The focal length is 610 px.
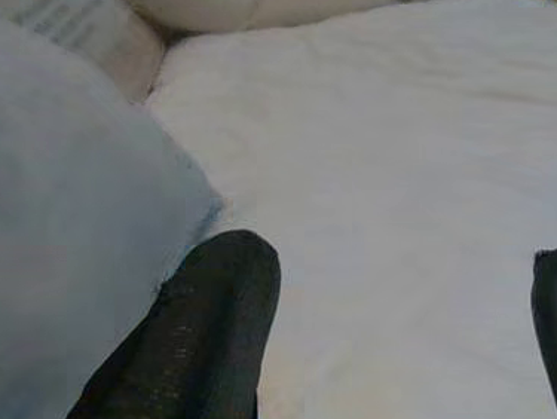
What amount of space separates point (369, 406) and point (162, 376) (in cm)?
27.6

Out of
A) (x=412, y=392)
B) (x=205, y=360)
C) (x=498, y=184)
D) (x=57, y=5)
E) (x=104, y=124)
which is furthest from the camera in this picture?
(x=57, y=5)

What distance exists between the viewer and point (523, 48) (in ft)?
2.613

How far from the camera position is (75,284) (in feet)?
1.029

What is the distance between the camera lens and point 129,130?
1.437 feet

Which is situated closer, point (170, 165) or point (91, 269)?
point (91, 269)

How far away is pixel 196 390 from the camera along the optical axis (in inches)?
2.54

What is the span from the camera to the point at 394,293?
1.306 feet

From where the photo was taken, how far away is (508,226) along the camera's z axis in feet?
1.473

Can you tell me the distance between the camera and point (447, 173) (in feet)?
1.771

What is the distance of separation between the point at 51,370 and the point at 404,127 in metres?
0.467

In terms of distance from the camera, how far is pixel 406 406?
0.315m

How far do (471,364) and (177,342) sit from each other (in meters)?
0.297

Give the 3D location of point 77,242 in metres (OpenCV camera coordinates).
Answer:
(-0.103, 0.017, 0.328)

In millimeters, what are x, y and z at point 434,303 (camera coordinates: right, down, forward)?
(102, 61, 382)

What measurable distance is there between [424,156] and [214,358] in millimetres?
535

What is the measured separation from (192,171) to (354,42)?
501mm

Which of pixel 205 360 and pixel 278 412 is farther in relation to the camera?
pixel 278 412

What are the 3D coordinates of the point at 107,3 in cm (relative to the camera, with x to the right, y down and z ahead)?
(-25.0, -30.6, 93.6)

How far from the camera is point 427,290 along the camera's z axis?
39.6 cm

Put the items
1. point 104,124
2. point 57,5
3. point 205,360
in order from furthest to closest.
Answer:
point 57,5 > point 104,124 > point 205,360

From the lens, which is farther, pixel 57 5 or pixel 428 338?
pixel 57 5
